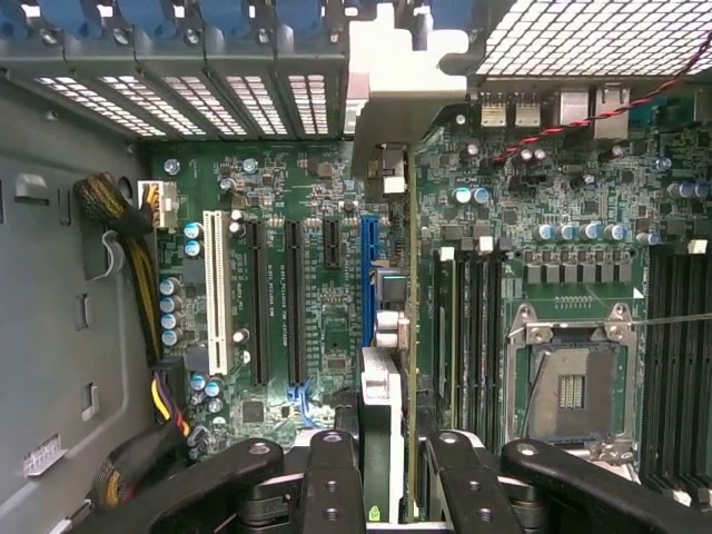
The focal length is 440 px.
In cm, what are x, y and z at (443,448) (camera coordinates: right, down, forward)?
(2.1, 4.2, 10.5)

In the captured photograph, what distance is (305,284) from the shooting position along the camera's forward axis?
241 mm

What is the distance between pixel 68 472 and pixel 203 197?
0.139 meters

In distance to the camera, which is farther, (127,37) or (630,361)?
(630,361)

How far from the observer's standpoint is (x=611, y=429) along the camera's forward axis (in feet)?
0.825

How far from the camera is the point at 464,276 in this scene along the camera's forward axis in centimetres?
24.0

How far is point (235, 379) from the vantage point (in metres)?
0.243

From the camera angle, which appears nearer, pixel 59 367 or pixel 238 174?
pixel 59 367

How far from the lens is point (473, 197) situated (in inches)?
9.38

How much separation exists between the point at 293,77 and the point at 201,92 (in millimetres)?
37

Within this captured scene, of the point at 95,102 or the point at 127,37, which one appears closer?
the point at 127,37

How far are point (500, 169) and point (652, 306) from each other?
119 millimetres

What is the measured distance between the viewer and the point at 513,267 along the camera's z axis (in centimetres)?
24.4

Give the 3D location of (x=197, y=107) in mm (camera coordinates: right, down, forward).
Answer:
(-63, -66, 174)

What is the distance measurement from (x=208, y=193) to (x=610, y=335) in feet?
0.773

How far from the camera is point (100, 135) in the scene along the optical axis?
0.193m

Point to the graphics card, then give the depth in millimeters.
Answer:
(382, 417), 126 millimeters

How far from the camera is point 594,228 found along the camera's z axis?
0.236m

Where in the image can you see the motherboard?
(278,189)
